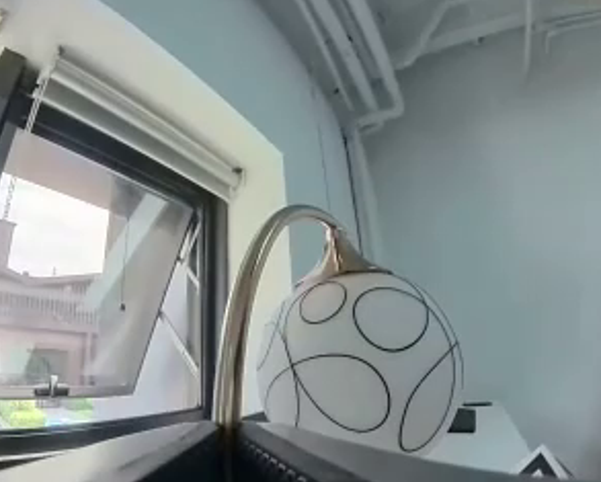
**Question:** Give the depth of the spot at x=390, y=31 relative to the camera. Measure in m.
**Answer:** About 2.229 meters from the camera.

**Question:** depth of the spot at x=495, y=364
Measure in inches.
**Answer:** 67.1 inches or so.

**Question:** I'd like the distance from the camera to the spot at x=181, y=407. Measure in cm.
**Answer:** 87.1 centimeters, roughly.

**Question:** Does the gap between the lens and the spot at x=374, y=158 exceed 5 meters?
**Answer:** no

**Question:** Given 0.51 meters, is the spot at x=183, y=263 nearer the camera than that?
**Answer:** no

